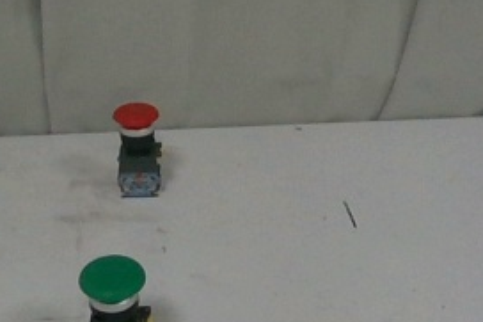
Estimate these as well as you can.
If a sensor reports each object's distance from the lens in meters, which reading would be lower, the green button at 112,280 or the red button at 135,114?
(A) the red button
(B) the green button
B
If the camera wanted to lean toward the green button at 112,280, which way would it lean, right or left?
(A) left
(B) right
A
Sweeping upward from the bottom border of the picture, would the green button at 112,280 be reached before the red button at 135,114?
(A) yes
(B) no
A
